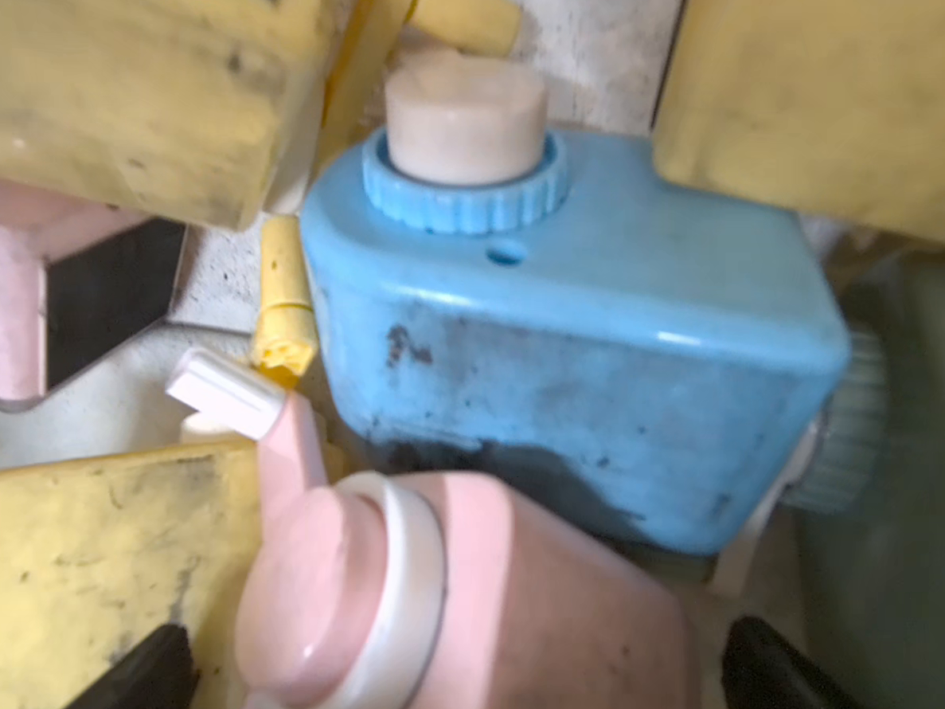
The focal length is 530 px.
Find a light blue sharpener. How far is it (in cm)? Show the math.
Position in the image: (584, 330)
Endpoints: (302, 238), (824, 403)
Apparent size = √((824 − 302)² + (403 − 238)²) = 547 px
True size ≈ 7.6 cm
Distance = focal length × true size ÷ apparent size = 530 × 7.6 ÷ 547 = 7.4 cm
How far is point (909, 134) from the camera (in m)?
0.065
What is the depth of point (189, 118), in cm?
7.6
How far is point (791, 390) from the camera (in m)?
0.069
